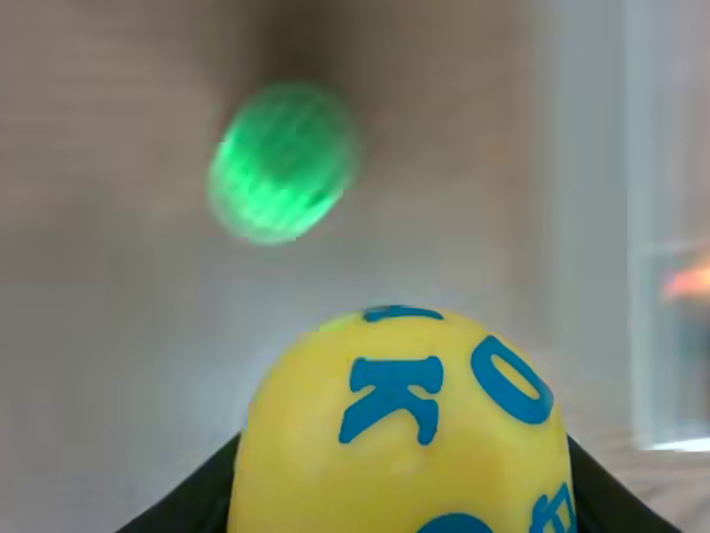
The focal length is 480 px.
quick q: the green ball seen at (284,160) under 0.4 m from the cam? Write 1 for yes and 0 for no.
1

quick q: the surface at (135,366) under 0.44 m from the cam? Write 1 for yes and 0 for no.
1

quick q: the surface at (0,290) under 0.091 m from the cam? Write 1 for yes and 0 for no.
0

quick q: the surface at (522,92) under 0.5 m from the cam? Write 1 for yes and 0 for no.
1

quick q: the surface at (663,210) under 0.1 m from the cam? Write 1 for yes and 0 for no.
0

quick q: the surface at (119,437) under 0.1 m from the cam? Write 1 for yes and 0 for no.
0

